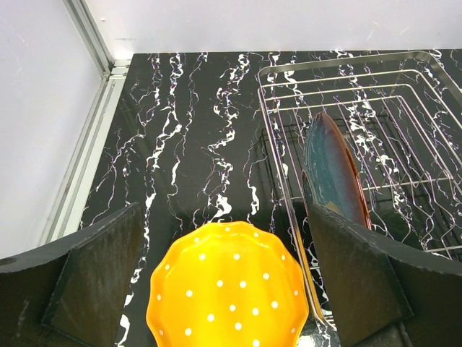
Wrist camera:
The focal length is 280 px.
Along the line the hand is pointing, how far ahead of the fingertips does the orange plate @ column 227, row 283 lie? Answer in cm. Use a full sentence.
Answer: Moving straight along its axis, the tool tip reaches the level of the orange plate @ column 227, row 283 after 4.8cm.
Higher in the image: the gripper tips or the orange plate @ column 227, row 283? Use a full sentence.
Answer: In the image, the gripper tips appear higher than the orange plate @ column 227, row 283.
